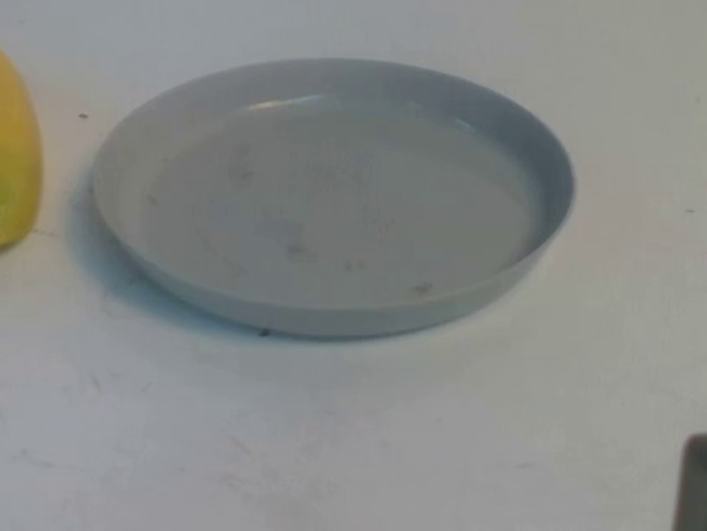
Depth comparison between pixel [92, 128] and pixel [150, 374]: which is farther? Reply in plain English.

Pixel [92, 128] is the more distant one.

How much distance separates the camera from pixel [133, 145]? Reply in plain English.

17.2 in.

Distance of pixel [194, 318] from the lens? Reply in plain English.

That's 14.6 in.

Tell me if pixel [641, 107] is beyond 10 in from the camera.

yes

